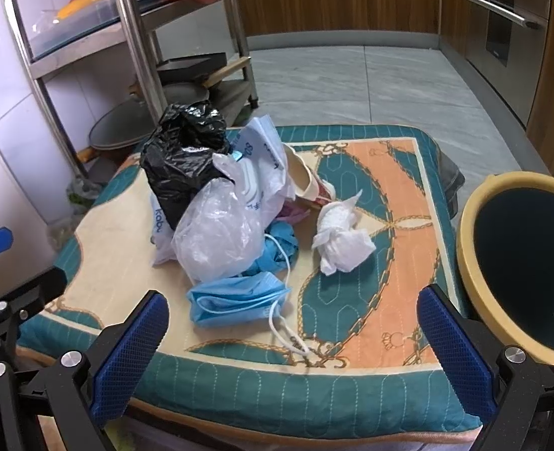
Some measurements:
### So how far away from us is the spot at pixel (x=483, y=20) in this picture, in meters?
Depth: 0.728 m.

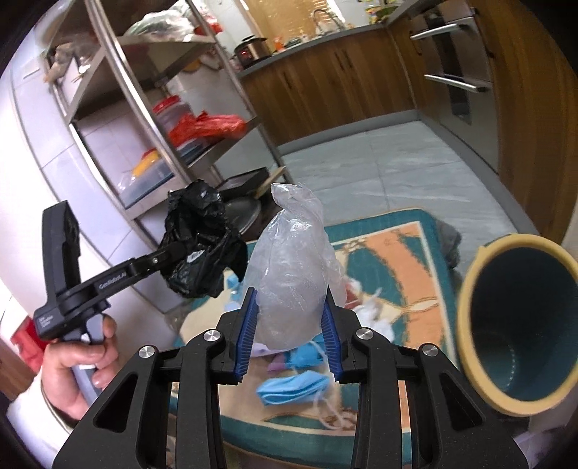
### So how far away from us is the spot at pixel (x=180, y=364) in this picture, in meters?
Depth: 0.065 m.

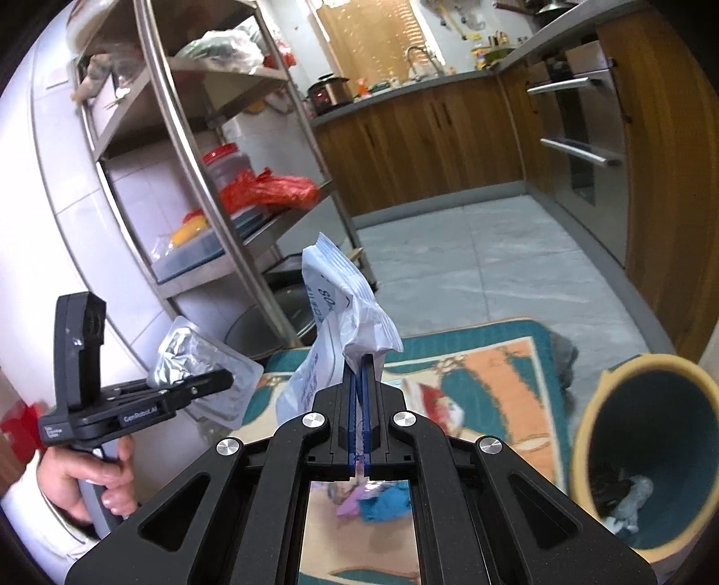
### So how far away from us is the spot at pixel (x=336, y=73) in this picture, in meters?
Depth: 1.584 m.

